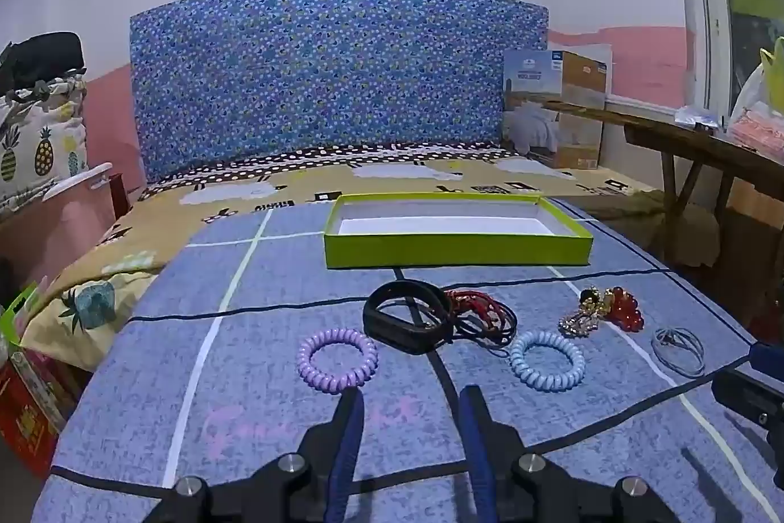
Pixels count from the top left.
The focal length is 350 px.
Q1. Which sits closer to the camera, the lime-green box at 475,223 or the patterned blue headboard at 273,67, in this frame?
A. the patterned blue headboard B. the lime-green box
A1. B

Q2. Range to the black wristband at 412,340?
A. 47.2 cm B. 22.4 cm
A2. B

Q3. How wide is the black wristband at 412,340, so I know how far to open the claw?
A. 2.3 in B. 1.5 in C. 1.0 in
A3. A

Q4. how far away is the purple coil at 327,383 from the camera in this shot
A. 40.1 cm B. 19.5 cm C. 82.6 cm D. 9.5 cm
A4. B

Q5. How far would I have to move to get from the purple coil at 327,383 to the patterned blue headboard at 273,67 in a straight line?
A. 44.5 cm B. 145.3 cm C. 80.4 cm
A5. B

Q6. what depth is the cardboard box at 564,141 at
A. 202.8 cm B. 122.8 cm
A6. B

